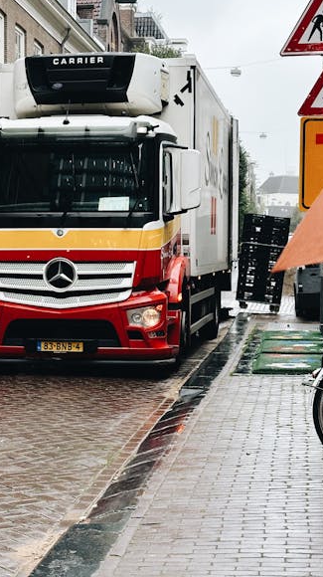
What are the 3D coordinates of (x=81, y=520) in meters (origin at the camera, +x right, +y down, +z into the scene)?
(-0.43, 1.24, 5.78)

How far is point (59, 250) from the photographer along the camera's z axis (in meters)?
11.0

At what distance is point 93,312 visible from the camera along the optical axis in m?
11.0

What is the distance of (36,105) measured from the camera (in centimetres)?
1200

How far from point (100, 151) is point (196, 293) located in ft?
9.66

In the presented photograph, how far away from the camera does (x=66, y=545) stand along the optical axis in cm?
524

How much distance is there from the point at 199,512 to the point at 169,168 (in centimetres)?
623

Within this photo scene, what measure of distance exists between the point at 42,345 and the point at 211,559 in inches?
254

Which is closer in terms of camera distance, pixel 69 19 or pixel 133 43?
pixel 69 19

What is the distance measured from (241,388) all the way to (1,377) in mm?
2952

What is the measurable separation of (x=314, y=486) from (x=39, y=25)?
96.6 ft

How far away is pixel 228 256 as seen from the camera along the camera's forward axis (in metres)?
17.9

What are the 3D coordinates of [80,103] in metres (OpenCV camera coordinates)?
(-0.90, -2.05, 11.93)

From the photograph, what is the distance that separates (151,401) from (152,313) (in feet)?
3.94

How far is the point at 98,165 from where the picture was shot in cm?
1122

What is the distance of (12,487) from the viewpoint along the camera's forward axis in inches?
258

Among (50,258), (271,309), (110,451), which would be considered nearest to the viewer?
(110,451)

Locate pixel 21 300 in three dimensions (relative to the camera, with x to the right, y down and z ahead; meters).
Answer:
(-1.45, 0.13, 11.11)

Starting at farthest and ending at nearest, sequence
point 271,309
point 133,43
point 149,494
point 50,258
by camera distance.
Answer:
point 133,43, point 271,309, point 50,258, point 149,494

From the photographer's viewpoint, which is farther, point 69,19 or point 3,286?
point 69,19

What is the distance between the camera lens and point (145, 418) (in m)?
9.14

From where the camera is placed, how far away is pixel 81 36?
39212 millimetres

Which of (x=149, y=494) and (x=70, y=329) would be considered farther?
(x=70, y=329)
